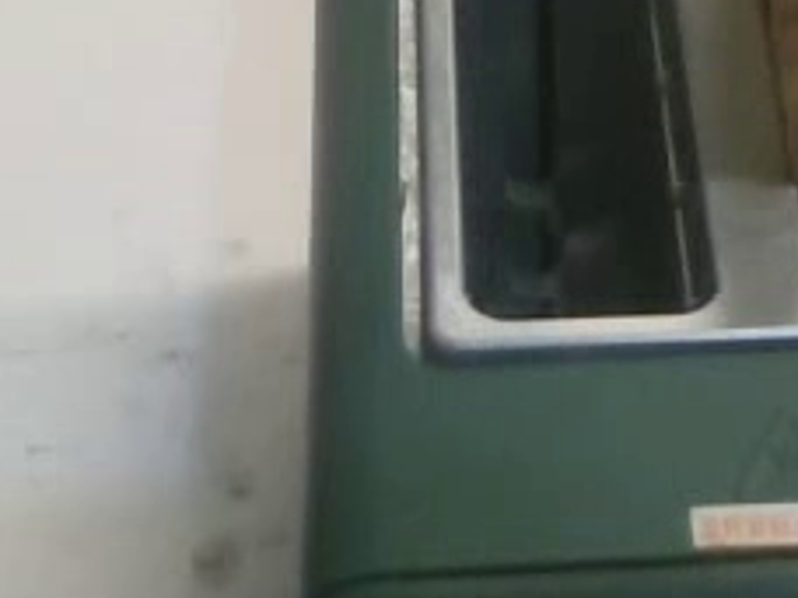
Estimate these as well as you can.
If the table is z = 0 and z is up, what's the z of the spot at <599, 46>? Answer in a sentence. It's 101 mm up.
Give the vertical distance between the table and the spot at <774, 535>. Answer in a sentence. Its height is 157 mm.
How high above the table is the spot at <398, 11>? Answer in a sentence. Its height is 157 mm.
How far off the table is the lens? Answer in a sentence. It's 363 mm up.
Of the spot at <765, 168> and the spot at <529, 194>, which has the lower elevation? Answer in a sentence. It's the spot at <529, 194>.
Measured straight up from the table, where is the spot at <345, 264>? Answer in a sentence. Its height is 155 mm.
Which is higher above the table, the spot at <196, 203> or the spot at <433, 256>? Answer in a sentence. It's the spot at <433, 256>.
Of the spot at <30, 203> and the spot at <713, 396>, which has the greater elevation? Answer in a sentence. The spot at <713, 396> is higher.
